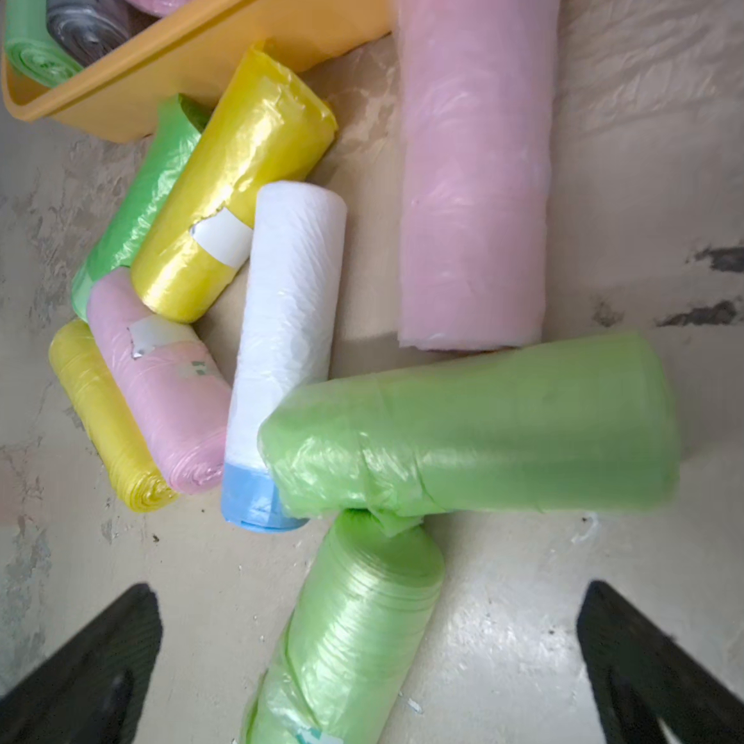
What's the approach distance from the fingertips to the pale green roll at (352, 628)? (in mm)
~39 mm
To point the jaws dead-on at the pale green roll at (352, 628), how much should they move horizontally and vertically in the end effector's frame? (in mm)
left 6 mm, then down 60 mm
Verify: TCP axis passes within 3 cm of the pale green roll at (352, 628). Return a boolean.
false
